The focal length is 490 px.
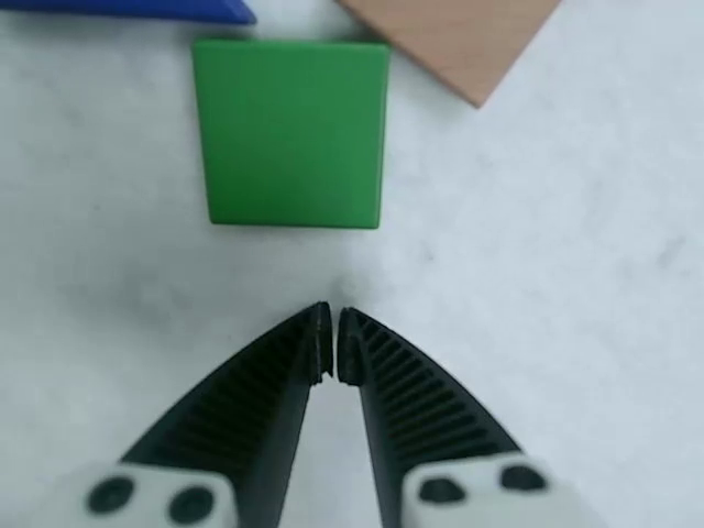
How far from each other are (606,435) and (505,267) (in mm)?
55

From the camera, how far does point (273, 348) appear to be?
10.7 cm

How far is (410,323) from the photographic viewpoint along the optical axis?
12.0 cm

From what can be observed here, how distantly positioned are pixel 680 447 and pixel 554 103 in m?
0.096

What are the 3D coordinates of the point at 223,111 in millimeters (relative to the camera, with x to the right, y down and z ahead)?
(-27, -29, 96)

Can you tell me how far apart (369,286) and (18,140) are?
83 mm

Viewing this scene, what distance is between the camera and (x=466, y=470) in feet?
0.253

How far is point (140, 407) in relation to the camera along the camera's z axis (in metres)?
0.133

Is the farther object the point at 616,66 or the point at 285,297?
the point at 285,297

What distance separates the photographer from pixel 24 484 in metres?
0.145

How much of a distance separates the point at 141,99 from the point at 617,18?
9.5 centimetres

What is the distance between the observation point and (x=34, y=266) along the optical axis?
0.119 m

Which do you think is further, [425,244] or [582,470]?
[582,470]

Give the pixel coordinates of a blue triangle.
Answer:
(121,10)

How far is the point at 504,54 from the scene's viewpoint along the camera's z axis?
8.9 cm

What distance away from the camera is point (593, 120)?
0.101 m

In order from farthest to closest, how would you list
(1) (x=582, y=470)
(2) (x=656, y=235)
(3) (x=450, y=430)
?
1. (1) (x=582, y=470)
2. (2) (x=656, y=235)
3. (3) (x=450, y=430)

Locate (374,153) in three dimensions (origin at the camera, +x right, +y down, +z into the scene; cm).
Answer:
(0.2, -2.2, 9.7)
